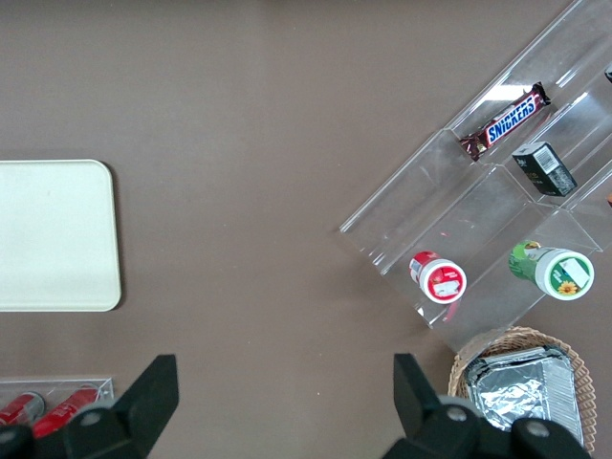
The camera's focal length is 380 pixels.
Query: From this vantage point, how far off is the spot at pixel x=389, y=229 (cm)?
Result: It's 61.5 cm away.
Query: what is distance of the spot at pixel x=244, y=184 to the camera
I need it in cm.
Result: About 61.5 cm.
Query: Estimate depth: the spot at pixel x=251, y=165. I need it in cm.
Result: It's roughly 61.0 cm from the lens.
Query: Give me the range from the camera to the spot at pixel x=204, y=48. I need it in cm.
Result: Approximately 58.7 cm.
